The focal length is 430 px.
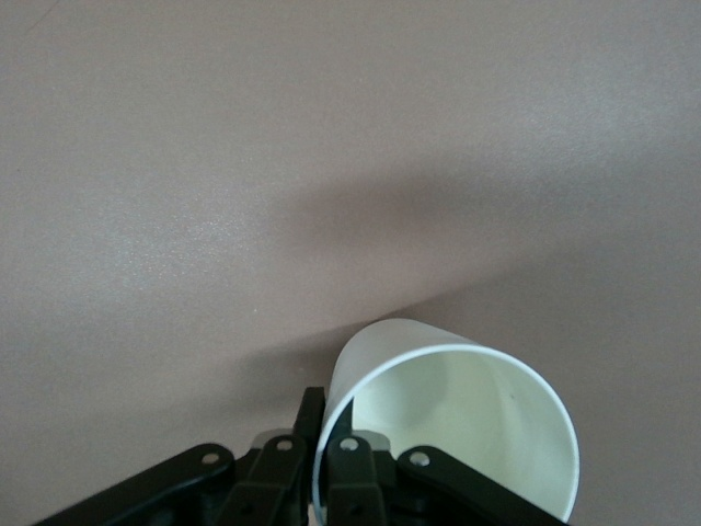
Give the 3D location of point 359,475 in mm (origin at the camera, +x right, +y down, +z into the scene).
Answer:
(1, 51, 103)

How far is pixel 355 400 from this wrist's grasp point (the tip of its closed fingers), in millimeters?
46

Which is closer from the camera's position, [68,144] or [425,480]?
[425,480]

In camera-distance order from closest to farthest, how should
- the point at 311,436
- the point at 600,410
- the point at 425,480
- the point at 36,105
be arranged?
the point at 425,480, the point at 311,436, the point at 36,105, the point at 600,410

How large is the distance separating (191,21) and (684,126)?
0.235m

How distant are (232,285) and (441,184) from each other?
0.358 feet

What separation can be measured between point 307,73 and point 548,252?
0.141 meters

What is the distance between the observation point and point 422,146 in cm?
19.7

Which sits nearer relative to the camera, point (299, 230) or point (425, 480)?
point (425, 480)

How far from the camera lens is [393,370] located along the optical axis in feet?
0.685

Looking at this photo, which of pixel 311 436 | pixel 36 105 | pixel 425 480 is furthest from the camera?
pixel 36 105

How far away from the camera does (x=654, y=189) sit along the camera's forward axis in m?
0.205

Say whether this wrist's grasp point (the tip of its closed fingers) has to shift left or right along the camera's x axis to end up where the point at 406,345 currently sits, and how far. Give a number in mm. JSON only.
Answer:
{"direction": "right", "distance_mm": 27}

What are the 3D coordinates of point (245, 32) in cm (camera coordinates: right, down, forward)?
(-4.8, -10.5, 18.8)

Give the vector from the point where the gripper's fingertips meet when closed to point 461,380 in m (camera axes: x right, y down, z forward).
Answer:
(0.062, -0.008, 0.040)

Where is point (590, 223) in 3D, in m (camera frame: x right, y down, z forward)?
(0.115, -0.022, 0.205)

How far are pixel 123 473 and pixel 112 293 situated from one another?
90mm

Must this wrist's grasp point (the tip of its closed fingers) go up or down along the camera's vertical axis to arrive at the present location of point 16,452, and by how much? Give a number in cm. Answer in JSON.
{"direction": "down", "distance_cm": 2.6}

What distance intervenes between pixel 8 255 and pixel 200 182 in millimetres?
95

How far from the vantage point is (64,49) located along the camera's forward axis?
0.185m

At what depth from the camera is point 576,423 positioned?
0.705 feet

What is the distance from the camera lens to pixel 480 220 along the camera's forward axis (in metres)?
0.202

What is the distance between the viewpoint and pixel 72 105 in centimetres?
18.8

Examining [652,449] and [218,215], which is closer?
[218,215]

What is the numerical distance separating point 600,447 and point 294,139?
0.217 meters

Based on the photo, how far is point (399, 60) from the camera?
0.633ft

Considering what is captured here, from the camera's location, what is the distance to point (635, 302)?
0.688ft
